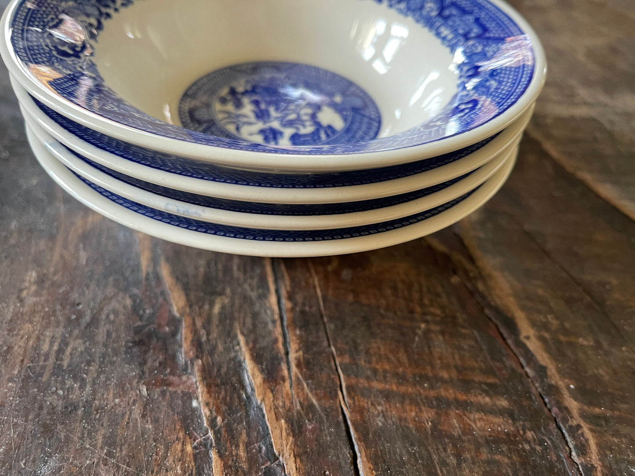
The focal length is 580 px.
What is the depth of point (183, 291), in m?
0.21
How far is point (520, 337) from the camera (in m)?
0.21
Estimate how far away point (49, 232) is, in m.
0.22
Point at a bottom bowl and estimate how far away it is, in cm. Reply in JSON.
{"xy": [267, 239], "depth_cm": 18.6}
